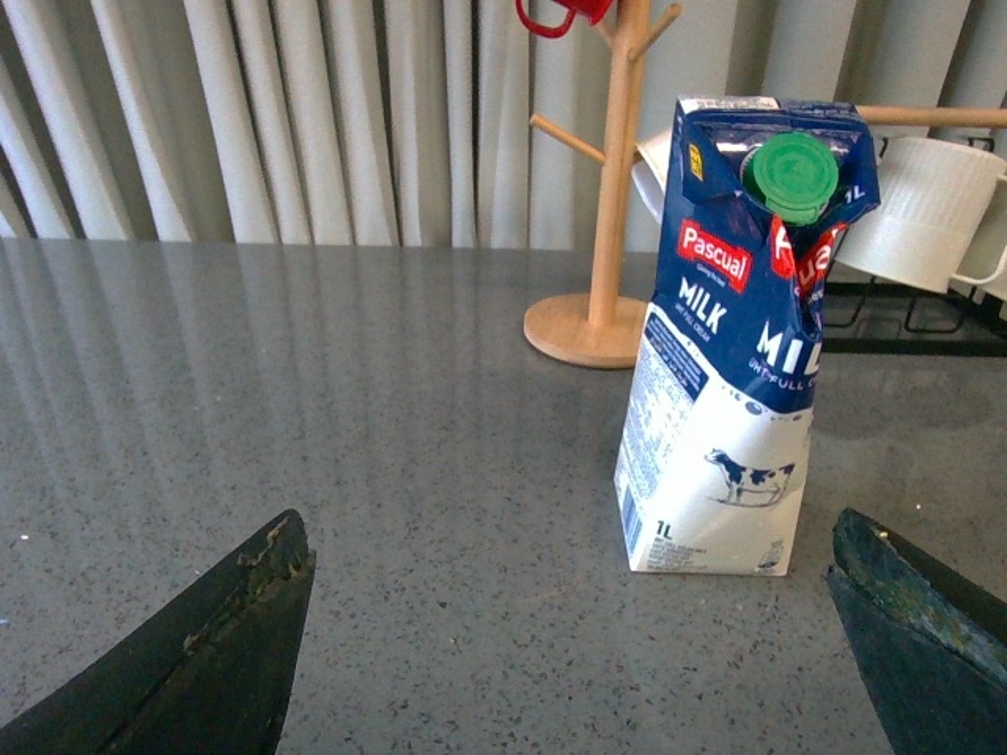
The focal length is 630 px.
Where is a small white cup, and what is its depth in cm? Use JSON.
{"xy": [938, 184], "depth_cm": 43.4}
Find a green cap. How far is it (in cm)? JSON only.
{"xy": [792, 173], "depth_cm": 21.7}
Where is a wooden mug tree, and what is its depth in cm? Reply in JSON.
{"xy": [592, 329], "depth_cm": 51.0}
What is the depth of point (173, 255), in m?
0.681
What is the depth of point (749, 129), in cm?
22.6
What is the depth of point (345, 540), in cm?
31.0
